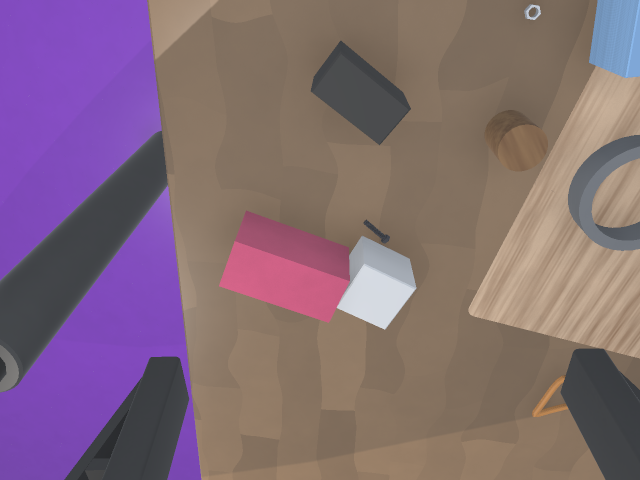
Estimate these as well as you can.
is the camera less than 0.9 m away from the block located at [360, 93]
Yes
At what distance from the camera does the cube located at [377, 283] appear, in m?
0.437
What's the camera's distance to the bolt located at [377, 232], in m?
0.465
